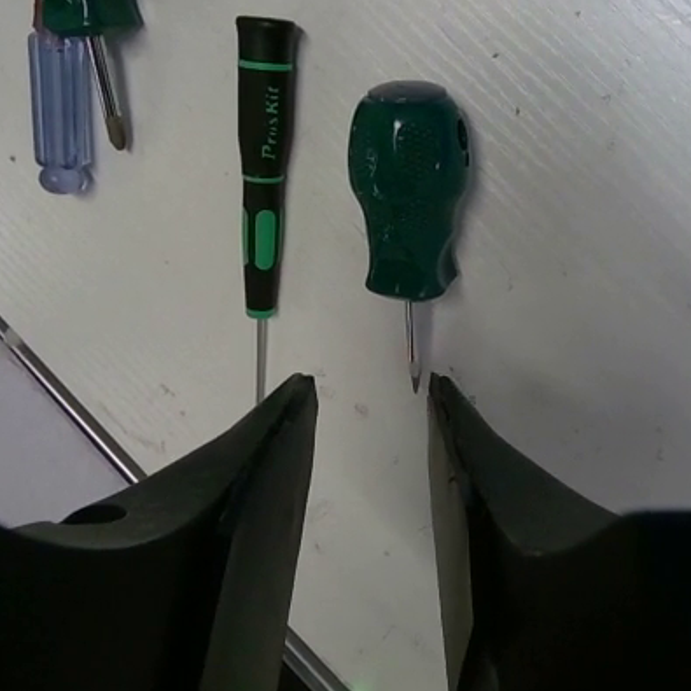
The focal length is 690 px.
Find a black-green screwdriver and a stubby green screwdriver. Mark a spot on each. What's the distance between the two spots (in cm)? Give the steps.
Black-green screwdriver: pixel (268, 41), depth ~ 20.1 cm
Stubby green screwdriver: pixel (408, 139), depth ~ 17.8 cm
Gap in the image plane ~ 5.4 cm
Depth gap = 20.1 - 17.8 = 2.3 cm
Distance = sqrt(gap in the image plane**2 + depth gap**2) = sqrt(5.4**2 + 2.3**2) = 5.9 cm
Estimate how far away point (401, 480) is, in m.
0.249
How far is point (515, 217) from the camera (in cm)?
20.4
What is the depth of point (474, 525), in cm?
7.4
